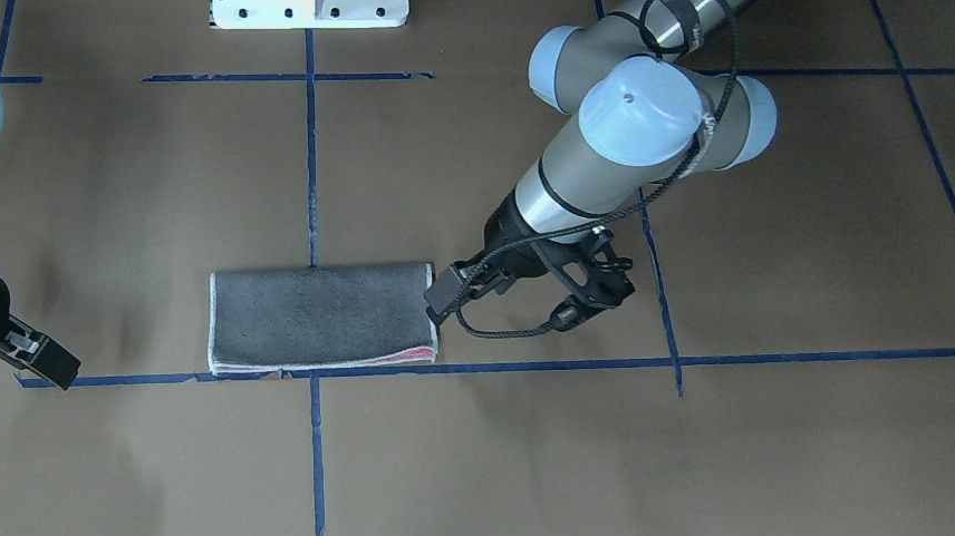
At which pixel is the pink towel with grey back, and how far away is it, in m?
(262, 320), 0.846 m
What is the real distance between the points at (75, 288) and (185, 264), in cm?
12.4
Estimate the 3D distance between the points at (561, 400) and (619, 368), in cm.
7.7
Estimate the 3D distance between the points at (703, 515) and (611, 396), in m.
0.147
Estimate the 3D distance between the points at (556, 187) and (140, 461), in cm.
49.6
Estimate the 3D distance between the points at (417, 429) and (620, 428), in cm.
21.7
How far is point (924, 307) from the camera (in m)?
0.892
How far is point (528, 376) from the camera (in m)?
0.842
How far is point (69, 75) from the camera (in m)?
0.977
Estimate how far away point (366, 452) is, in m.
0.805
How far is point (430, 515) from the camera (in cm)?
78.0
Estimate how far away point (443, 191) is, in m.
0.935
